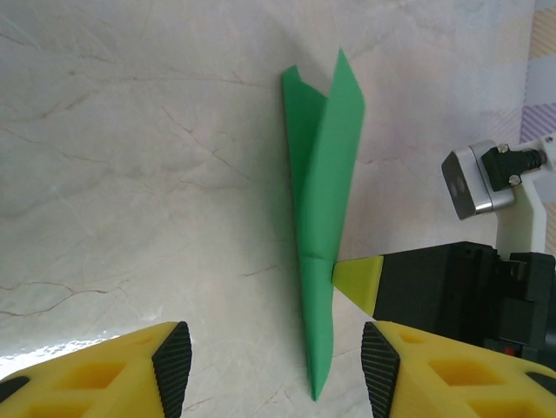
point <290, 346> distance from lens: 21 cm
estimated depth of point <247, 353>: 19 cm
distance point <264, 62> to point <290, 346>: 17 cm
point <264, 62> depth from viewpoint: 18 cm
